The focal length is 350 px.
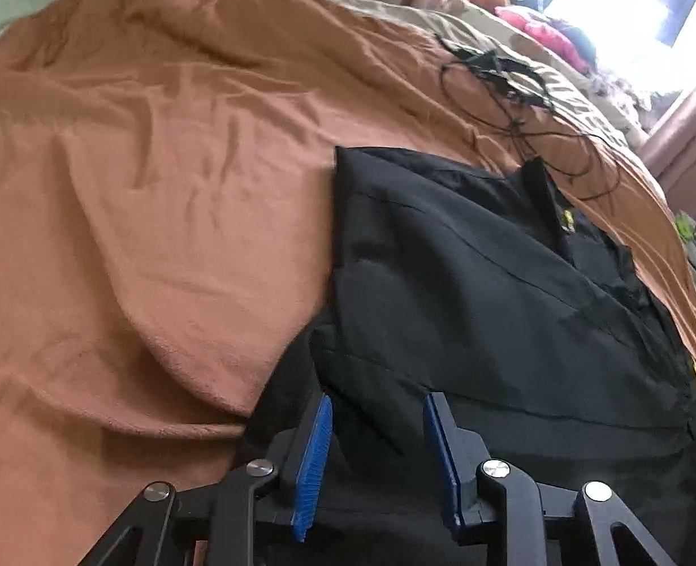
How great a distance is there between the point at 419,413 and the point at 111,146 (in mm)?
325

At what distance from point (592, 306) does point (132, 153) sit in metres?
0.463

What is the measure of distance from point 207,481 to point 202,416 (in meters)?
0.032

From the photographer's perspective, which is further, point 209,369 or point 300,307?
point 300,307

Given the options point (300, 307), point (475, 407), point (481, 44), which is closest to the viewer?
point (475, 407)

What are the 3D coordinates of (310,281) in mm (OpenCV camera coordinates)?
(-24, -1, 225)

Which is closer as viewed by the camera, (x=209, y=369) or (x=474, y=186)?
(x=209, y=369)

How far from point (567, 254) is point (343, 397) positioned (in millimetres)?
311

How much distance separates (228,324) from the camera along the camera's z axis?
7.33 inches

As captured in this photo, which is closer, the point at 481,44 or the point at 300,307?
the point at 300,307

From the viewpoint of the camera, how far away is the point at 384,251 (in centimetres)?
23.5

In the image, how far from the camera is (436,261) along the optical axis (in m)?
0.235

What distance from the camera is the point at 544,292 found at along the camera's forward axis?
0.272 meters

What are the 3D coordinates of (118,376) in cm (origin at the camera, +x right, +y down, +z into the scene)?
(-11.6, 4.4, 14.2)

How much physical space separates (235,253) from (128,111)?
23.0 centimetres

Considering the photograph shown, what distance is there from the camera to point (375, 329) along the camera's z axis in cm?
18.8

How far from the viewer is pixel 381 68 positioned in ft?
1.406

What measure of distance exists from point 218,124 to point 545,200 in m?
0.366

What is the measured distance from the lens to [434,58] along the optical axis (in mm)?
490

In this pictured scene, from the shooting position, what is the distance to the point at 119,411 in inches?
5.15

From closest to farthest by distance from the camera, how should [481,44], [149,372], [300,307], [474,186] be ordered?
[149,372] < [300,307] < [474,186] < [481,44]

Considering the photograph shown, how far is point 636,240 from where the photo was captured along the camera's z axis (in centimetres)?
49.3

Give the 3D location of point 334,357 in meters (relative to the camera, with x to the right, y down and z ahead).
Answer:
(-0.007, 0.037, 0.170)
